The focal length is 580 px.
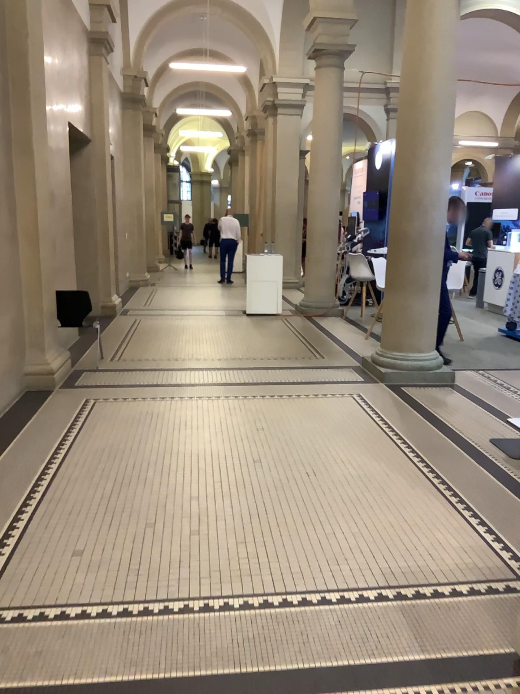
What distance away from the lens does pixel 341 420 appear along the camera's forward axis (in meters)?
4.49

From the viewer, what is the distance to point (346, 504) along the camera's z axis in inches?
124

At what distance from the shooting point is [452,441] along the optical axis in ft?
13.4

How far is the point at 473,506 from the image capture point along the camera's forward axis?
3.14m

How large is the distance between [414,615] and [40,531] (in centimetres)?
177

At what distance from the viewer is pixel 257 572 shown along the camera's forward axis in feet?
8.34

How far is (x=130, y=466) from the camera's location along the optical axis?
3.58 m

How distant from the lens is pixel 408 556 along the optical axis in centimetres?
268

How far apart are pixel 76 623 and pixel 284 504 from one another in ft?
4.16

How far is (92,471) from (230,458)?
2.81 ft

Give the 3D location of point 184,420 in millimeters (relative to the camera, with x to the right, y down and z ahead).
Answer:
(-572, 618, 4438)

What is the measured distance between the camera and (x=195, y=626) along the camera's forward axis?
7.23 feet

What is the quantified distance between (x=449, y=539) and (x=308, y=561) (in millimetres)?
731

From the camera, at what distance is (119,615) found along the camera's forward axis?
7.38ft

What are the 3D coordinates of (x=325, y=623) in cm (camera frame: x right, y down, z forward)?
(25, 109, 223)

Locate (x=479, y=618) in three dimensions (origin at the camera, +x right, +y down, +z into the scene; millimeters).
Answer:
(861, 1088, 2266)
